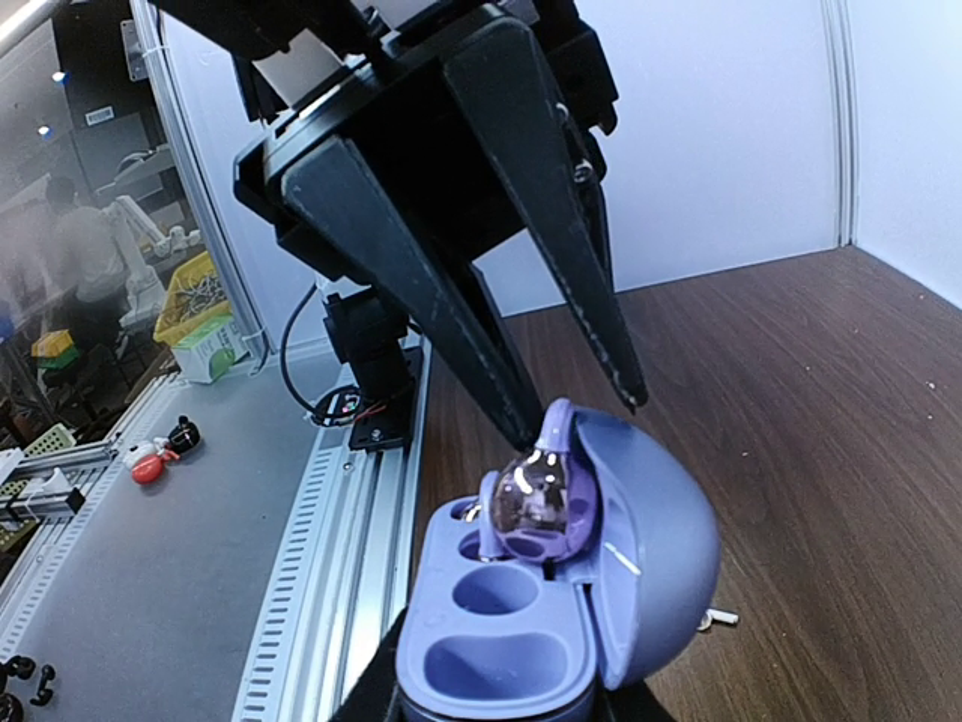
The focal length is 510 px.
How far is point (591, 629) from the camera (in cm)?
6.3
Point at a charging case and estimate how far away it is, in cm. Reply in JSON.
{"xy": [502, 643], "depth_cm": 6.1}
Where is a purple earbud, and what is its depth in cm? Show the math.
Pixel: (543, 500)
Edge pixels: (518, 460), (593, 525)
Apparent size = √((593 − 518)² + (525 − 460)²) = 99 px
Actual size ≈ 1.6 cm
Distance = focal length × actual size / apparent size = 510 × 1.6 / 99 = 8.2 cm
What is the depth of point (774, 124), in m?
0.643
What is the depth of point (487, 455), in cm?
47.2
